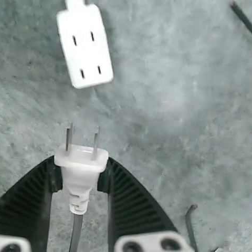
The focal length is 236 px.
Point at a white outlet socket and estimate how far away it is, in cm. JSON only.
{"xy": [85, 50], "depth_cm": 16.0}
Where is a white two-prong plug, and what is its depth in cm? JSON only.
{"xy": [80, 158], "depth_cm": 12.7}
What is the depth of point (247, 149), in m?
0.22
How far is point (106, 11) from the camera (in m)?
0.17
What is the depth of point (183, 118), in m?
0.20
